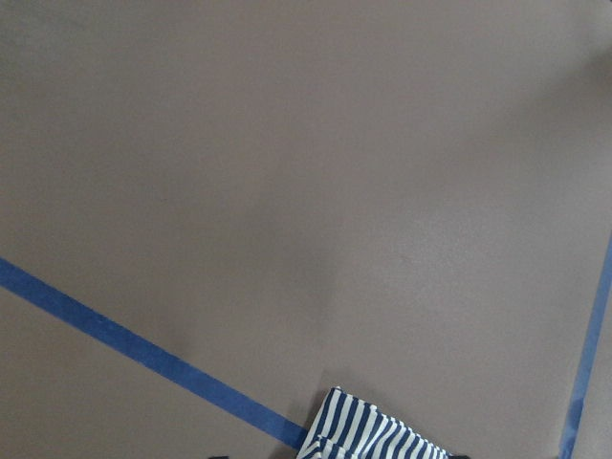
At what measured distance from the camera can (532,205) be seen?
0.960 feet

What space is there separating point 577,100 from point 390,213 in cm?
19.1

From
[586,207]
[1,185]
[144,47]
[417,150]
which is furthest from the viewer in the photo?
[586,207]

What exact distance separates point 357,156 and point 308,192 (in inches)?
1.56

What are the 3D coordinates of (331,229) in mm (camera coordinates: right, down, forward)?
(14, -2, 245)

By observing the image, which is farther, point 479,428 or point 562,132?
point 562,132

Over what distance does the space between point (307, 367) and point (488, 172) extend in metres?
0.171

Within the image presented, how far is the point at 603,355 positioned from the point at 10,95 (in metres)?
0.366

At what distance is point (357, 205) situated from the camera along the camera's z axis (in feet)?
0.832

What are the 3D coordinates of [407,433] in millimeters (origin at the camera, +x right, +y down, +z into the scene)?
(51, 102, 225)

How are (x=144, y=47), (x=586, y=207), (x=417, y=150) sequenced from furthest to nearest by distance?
(x=586, y=207), (x=417, y=150), (x=144, y=47)

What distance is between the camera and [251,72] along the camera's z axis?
0.254 m

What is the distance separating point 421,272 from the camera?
254mm

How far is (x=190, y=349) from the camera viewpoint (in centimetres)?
20.9

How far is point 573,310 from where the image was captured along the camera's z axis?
0.281m

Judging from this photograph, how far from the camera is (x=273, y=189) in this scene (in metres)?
0.241

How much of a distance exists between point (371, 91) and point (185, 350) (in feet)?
0.609

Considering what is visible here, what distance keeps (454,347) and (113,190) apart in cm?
19.8

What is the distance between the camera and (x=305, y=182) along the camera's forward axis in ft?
0.812

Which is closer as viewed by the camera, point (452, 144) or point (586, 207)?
point (452, 144)

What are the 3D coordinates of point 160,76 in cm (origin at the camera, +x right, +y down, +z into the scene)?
(-7.8, -8.3, 23.6)

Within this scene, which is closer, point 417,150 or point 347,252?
point 347,252

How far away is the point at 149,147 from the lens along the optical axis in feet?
0.740
